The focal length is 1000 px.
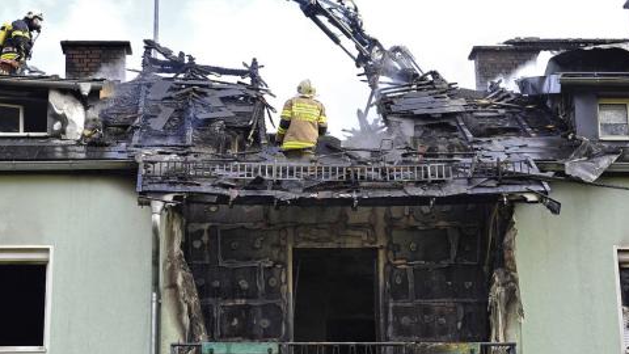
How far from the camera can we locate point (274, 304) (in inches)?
532

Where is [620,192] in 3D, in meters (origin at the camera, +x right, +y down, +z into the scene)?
(4.10, 0.20, 13.57)

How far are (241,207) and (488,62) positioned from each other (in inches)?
281

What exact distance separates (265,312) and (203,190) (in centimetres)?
214

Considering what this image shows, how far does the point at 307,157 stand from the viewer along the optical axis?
44.3ft

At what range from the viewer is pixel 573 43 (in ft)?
64.9

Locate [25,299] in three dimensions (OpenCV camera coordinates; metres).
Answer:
(-3.84, 1.63, 13.30)

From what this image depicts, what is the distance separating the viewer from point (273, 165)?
499 inches

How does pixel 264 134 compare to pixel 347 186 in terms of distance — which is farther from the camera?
pixel 264 134

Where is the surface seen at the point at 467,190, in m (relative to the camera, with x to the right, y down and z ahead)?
(1.90, 0.17, 12.53)

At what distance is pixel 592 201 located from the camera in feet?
44.4

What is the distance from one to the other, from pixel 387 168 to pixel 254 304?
2614mm

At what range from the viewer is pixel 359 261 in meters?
17.1

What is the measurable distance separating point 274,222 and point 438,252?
2.27 meters

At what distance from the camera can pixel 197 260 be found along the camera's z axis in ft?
44.6

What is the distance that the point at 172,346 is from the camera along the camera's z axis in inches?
487

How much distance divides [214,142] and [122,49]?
395 cm

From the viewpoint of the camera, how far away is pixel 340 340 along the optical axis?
18.8 metres

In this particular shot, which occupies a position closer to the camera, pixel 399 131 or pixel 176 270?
pixel 176 270

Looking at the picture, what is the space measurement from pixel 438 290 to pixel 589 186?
8.04 ft

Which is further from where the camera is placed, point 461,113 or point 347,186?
point 461,113
